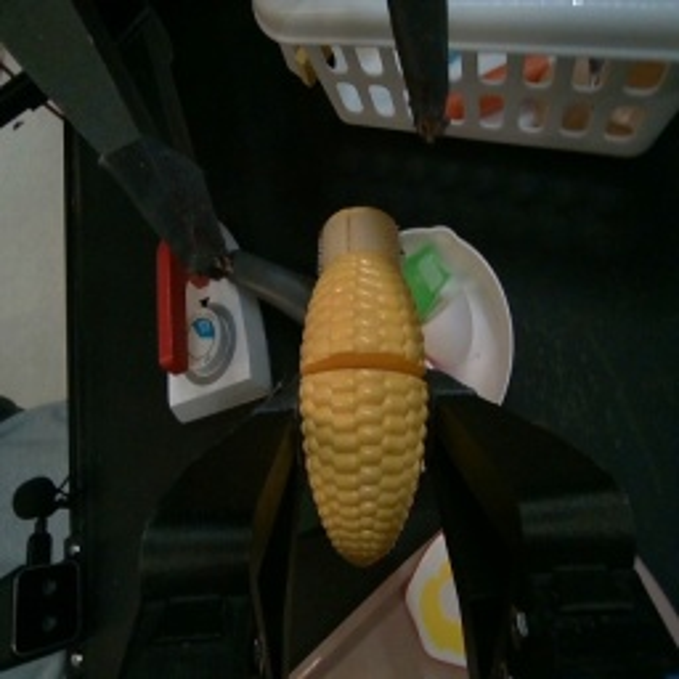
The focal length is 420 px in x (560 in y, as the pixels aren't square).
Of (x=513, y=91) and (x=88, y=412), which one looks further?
(x=88, y=412)

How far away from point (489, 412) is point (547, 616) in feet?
0.136

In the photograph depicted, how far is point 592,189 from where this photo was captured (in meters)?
0.288

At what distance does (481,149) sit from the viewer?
0.320m

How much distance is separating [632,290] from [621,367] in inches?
1.58

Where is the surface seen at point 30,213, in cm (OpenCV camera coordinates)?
(-35.7, -11.0, 47.6)

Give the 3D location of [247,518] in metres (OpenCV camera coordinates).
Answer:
(-0.016, 0.023, 0.073)

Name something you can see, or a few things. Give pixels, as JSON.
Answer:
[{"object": "corn", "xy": [362, 399]}]

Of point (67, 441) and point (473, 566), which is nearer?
point (473, 566)

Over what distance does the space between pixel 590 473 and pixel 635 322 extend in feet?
0.752

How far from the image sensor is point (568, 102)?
0.251 meters

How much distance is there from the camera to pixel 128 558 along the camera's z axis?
31.9 cm

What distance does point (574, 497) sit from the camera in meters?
0.073

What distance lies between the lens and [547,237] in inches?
11.35

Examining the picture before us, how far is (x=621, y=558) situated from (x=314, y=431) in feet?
0.222

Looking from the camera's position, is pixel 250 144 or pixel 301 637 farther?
pixel 250 144

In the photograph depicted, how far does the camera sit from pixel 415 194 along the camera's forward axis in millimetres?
327

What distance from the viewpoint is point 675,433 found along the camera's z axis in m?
0.237
